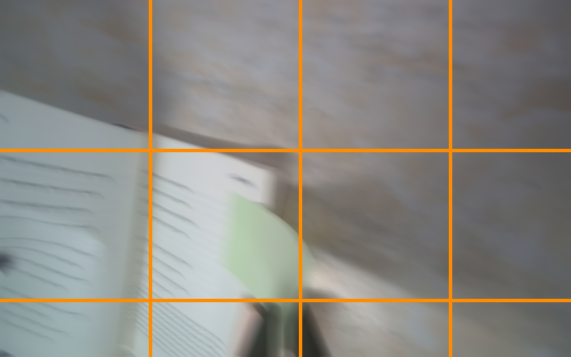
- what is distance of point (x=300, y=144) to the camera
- Looks like 11.6 cm.
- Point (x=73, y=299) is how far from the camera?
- About 15.2 cm.
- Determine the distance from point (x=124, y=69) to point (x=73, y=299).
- 17.2 cm or so.
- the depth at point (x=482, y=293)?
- 9.3 cm or so.
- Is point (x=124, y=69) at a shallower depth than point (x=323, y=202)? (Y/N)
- N.
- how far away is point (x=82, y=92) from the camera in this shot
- It's 18.9 cm away.
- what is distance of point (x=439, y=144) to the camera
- I'd say 9.2 cm.
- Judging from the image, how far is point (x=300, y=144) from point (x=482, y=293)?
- About 11.0 cm, straight-line.
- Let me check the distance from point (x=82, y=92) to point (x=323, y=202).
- About 24.4 cm.
